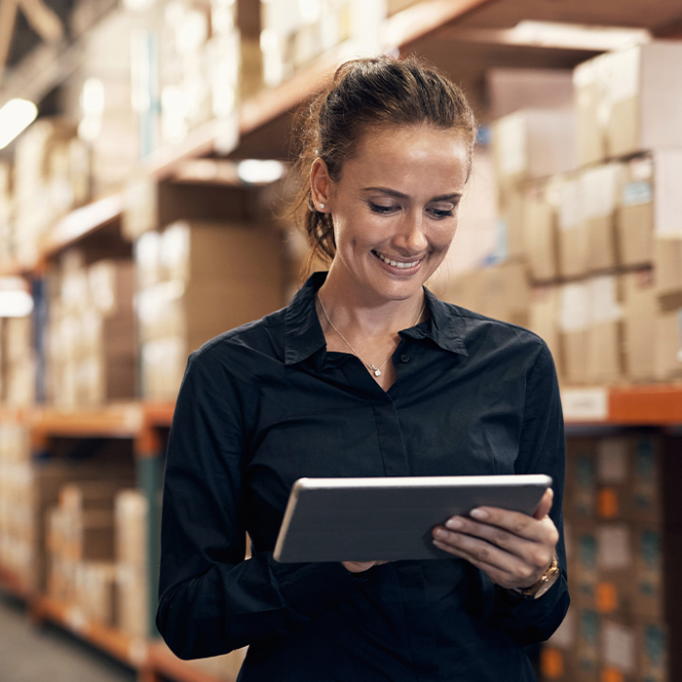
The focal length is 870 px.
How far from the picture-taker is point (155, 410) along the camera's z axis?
137 inches

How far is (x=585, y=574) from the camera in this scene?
2412mm

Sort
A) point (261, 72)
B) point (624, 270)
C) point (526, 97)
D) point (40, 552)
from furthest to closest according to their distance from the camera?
point (40, 552), point (261, 72), point (526, 97), point (624, 270)

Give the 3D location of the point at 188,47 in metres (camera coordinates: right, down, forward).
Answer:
(-0.59, -1.14, 3.40)

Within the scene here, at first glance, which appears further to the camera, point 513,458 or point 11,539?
point 11,539

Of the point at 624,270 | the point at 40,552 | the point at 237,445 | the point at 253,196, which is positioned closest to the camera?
the point at 237,445

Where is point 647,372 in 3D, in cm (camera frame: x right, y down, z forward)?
(66, 7, 187)

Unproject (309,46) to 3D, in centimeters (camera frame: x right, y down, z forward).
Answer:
(-10, -90, 268)

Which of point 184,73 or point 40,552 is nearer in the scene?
point 184,73

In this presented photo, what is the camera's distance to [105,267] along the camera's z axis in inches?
167

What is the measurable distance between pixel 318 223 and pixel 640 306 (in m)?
0.84

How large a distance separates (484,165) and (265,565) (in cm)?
212

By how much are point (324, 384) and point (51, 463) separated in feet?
14.1

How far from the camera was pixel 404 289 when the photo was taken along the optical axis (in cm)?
119

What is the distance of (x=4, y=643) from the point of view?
4.88 m

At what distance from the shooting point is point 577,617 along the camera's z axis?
2.44 metres

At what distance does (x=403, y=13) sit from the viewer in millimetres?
2219

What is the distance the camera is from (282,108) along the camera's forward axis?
269 centimetres

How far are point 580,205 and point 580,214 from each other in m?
0.02

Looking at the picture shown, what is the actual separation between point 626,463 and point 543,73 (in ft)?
3.73

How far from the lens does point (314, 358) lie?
1205mm

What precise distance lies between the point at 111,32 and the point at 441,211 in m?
6.16

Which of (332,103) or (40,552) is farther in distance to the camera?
(40,552)
